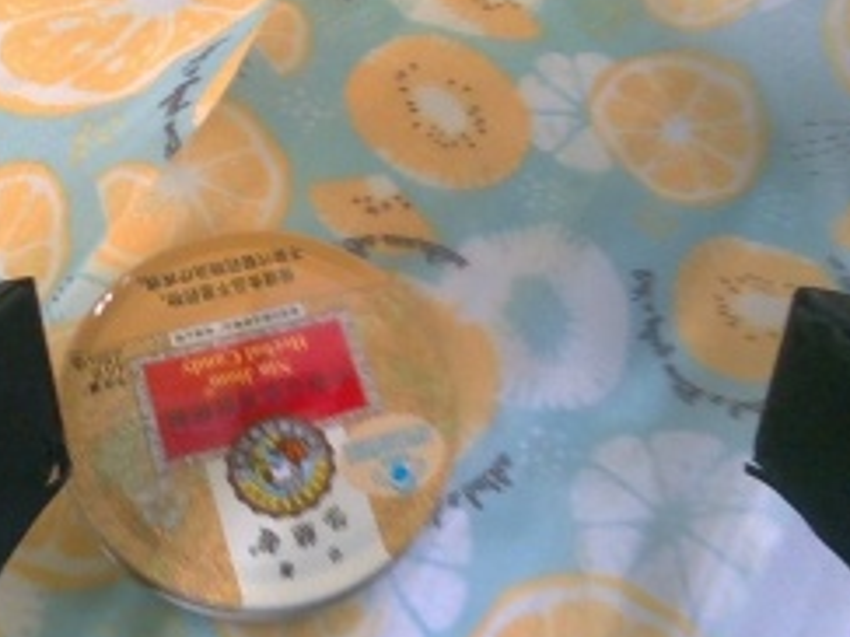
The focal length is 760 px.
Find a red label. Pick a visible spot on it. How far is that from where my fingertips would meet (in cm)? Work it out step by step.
Where the fingertips would meet: pixel (390, 352), depth: about 10.8 cm
Red label: pixel (253, 383), depth: about 13.4 cm
Forward = object depth - fingertip depth = 13.4 - 10.8 = 2.6 cm
Right of the fingertips: about -2.3 cm
Down from the fingertips: about 0.4 cm
Straight-line distance = sqrt(forward^2 + right^2 + down^2) = sqrt(2.6^2 + (-2.3)^2 + 0.4^2) = 3.5 cm
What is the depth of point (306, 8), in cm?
19.9
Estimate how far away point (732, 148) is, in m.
0.202
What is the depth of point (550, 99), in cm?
20.1
